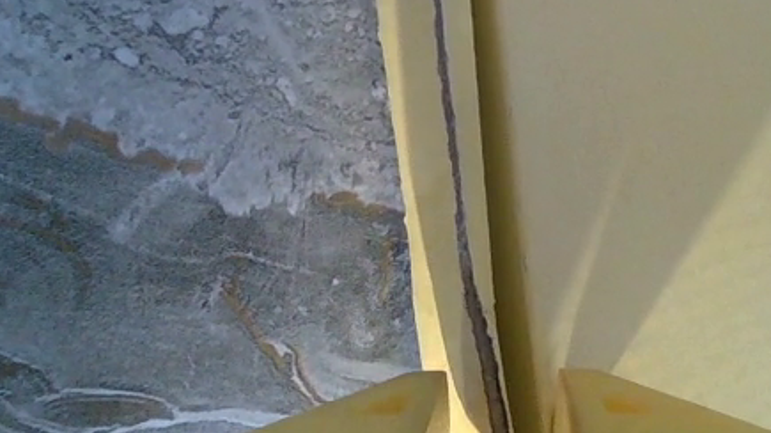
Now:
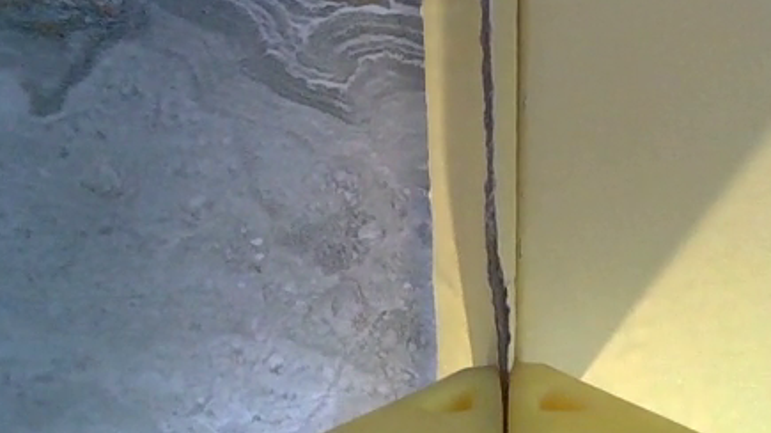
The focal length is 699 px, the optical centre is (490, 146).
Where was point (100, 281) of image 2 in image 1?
out of view
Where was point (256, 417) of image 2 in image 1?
out of view
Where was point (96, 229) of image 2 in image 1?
out of view
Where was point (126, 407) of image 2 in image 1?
out of view
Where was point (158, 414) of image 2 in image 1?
out of view
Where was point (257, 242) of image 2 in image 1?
out of view
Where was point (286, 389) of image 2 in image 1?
out of view
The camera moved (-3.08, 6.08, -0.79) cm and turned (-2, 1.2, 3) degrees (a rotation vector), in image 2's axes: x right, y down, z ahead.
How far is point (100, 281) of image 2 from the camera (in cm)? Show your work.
In image 1: out of view, so can't triangulate
Estimated depth ~ 9.4 cm
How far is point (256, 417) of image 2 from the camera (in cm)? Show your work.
In image 1: out of view, so can't triangulate
Estimated depth ~ 10.7 cm
